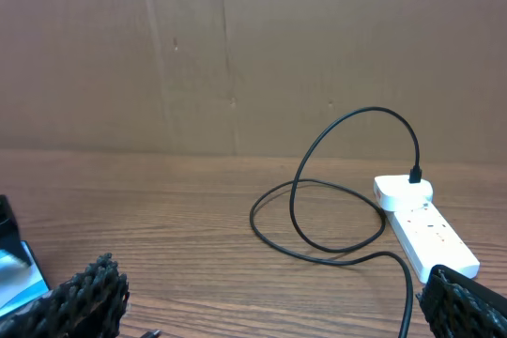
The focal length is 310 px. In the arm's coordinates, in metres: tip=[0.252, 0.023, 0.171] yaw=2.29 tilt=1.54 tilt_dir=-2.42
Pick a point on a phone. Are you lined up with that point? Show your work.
Phone: pixel (14, 283)
Spot straight below the gripper: below the picture
Gap right in the picture: about -0.293 m
Gap up in the picture: about 0.168 m
Picture right, in the arm's axes = (cos(yaw), sin(yaw)) = (cos(2.29), sin(2.29)) = (-0.659, 0.752)
Picture up, in the arm's axes = (-sin(yaw), cos(yaw)) = (-0.752, -0.659)
Move = gap right * picture right + gap up * picture up = -0.293 * (-0.659, 0.752) + 0.168 * (-0.752, -0.659) = (0.067, -0.331) m
Goal = tip + move = (0.252, 0.023) + (0.067, -0.331) = (0.319, -0.308) m
Length of the move = sqrt(0.067^2 + (-0.331)^2) = 0.338 m
Lined up (within 0.02 m)? 0.338 >= 0.02, so no
